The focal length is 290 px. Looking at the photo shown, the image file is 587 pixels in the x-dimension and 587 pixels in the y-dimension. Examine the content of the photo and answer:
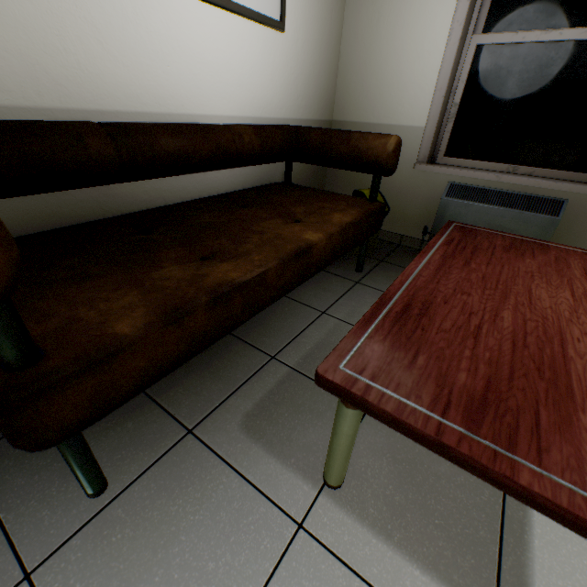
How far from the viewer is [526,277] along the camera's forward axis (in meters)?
1.19

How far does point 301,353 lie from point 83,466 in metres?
0.94

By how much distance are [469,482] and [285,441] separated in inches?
25.3

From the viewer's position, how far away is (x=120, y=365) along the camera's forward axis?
713 millimetres

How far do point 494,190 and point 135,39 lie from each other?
8.14 feet

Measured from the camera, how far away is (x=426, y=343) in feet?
2.62

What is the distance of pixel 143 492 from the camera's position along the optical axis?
36.2 inches

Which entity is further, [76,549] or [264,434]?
[264,434]

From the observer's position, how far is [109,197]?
56.3 inches

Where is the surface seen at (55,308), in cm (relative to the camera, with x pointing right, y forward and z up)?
(-65, 80, -4)

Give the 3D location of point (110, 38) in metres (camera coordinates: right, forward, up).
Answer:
(-0.76, 1.22, 1.06)

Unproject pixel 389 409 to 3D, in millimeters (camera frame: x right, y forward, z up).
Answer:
(199, 608, -241)

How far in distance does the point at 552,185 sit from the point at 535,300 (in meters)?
1.55

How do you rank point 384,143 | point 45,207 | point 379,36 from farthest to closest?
point 379,36, point 384,143, point 45,207

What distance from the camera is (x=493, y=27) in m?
2.07

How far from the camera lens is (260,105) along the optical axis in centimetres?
201

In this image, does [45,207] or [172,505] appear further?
[45,207]

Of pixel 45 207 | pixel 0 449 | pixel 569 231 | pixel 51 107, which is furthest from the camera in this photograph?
pixel 569 231

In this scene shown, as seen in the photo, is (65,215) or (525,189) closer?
(65,215)

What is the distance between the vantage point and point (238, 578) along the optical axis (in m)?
0.77

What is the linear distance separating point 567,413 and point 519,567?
54cm

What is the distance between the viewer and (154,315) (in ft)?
2.62

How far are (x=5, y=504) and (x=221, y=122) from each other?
1.96 metres
